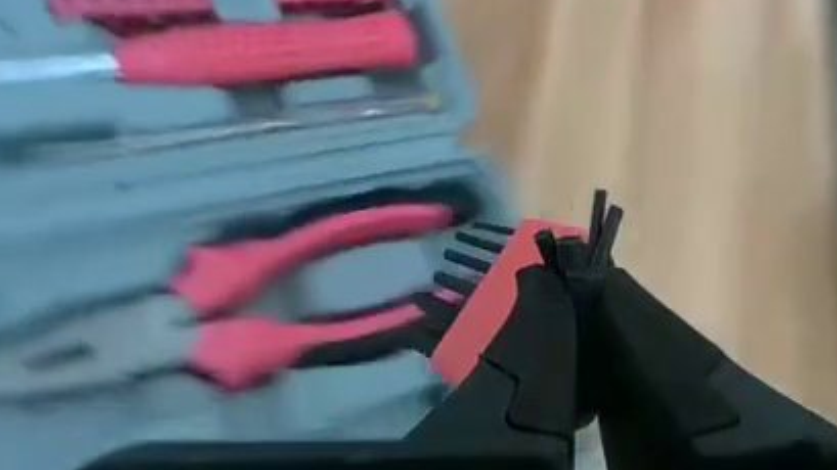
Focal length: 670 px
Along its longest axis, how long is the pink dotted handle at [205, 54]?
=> 10.6 cm
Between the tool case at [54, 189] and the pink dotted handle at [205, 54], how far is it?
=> 6.6 cm
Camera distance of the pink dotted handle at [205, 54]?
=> 22.9 cm
